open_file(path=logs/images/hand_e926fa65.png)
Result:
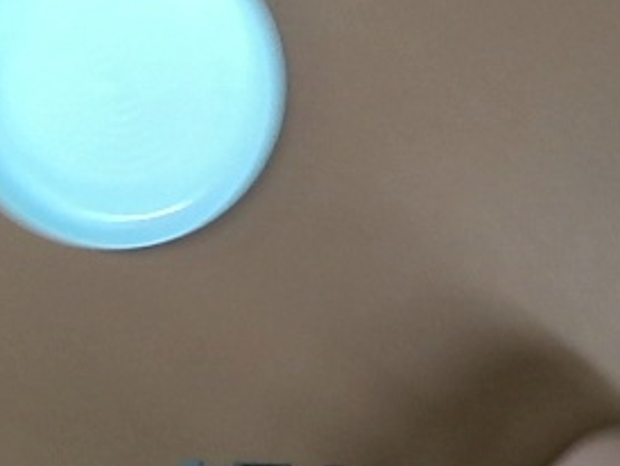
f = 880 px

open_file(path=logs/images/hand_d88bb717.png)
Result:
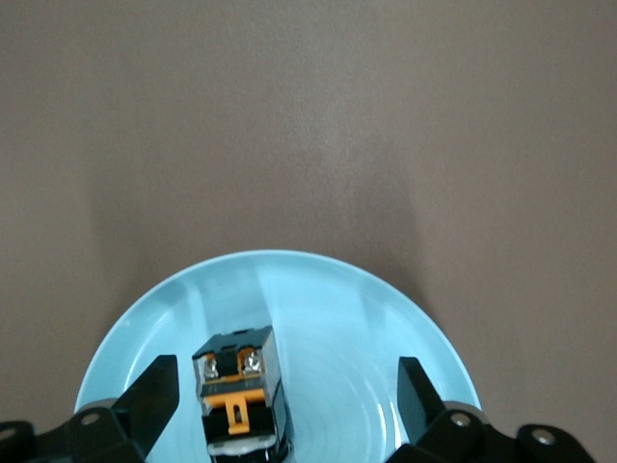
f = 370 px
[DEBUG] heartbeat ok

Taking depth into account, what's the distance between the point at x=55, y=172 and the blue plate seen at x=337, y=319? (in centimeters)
15.9
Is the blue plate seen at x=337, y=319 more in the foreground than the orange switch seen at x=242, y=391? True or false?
false
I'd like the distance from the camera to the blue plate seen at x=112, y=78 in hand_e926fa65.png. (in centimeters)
50.1
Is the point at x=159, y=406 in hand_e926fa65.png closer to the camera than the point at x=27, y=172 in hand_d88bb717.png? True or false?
false
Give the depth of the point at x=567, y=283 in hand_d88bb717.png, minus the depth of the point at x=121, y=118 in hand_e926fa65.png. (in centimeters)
-32.8
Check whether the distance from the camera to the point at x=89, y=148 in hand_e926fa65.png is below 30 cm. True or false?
false
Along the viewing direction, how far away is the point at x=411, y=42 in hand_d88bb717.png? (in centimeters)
17.9
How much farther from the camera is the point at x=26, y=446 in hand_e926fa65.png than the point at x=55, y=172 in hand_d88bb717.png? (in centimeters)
35.6
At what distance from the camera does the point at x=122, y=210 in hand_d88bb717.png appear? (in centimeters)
18.6
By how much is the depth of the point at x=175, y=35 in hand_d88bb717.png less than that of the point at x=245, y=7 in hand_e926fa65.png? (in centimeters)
31.0
